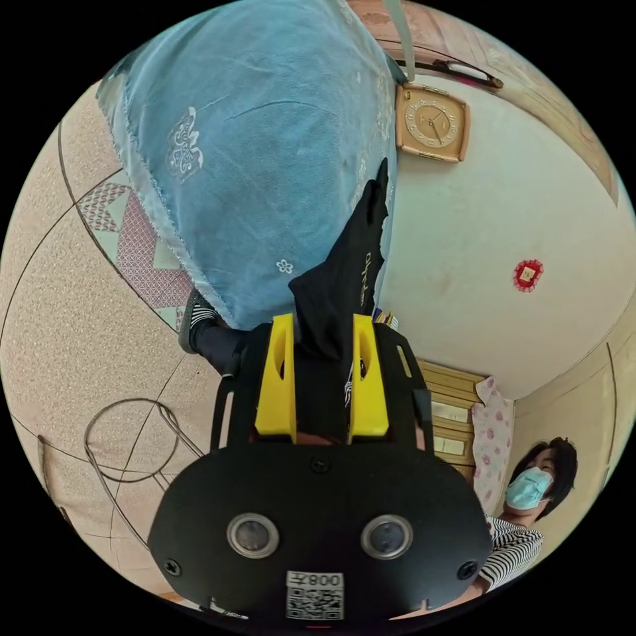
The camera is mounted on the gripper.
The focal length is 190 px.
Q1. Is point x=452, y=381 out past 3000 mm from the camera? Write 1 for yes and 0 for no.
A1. 0

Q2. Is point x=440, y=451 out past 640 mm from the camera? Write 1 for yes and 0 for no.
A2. 1

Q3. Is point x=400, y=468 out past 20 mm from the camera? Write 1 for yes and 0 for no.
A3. 1

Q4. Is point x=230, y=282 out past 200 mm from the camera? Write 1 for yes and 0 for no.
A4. 1

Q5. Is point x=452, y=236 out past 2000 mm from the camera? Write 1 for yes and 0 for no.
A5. 0

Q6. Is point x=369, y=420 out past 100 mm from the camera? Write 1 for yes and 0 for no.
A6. 0

